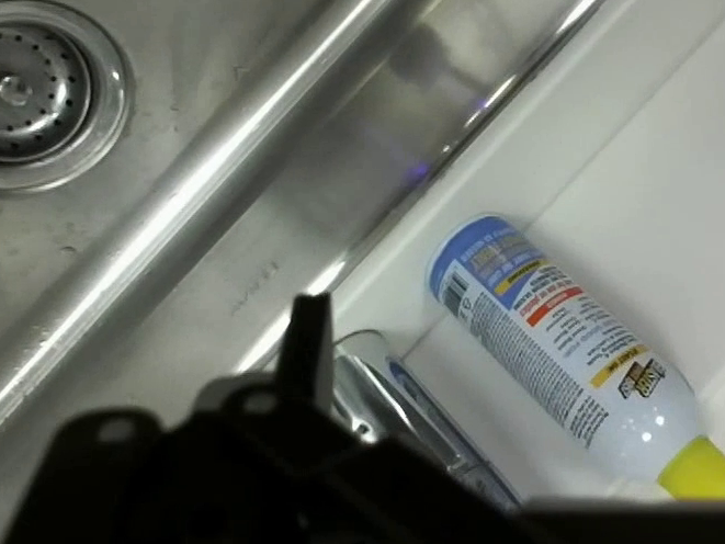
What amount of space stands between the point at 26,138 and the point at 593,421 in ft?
1.116

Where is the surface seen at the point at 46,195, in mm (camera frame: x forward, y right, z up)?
(473, -182, 45)

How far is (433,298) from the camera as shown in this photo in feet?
1.692

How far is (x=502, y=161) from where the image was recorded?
0.481 metres

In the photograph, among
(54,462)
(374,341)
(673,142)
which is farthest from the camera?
(673,142)

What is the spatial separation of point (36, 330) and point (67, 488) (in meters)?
0.438

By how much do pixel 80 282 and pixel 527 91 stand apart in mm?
295

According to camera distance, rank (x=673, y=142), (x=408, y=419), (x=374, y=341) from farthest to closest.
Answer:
(x=673, y=142), (x=374, y=341), (x=408, y=419)

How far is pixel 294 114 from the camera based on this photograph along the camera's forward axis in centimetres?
49.8

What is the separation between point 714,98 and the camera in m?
0.536

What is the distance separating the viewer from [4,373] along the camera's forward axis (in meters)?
0.507

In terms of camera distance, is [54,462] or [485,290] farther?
[485,290]

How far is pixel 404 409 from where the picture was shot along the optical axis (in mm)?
459

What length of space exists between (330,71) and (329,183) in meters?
0.072

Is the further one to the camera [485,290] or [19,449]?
[19,449]

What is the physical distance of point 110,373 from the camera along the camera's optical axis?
1.681 feet

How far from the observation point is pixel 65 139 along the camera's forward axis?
18.15 inches

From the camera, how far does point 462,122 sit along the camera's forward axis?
18.82 inches

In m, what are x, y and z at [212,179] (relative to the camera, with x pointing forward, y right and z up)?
(0.497, -0.092, 0.057)

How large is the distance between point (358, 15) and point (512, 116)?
11.8 cm

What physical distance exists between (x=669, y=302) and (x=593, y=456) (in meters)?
0.131

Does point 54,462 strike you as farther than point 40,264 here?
No

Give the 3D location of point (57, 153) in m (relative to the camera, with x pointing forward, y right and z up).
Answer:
(0.463, -0.173, 0.068)
